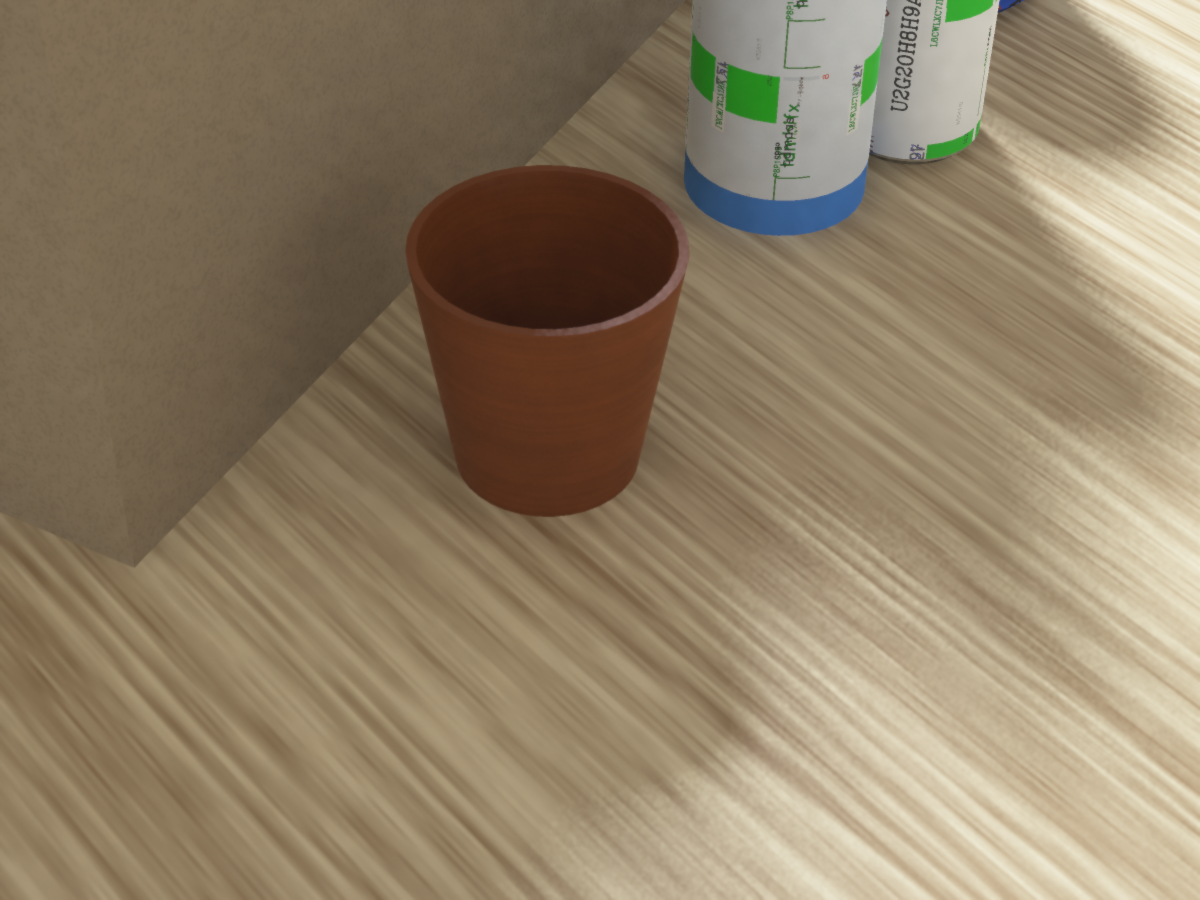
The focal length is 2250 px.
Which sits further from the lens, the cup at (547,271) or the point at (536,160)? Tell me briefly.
My answer is the point at (536,160).
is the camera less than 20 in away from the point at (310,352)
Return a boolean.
false
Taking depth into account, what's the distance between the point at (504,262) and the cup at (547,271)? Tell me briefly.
Around 0.6 in, point to point.
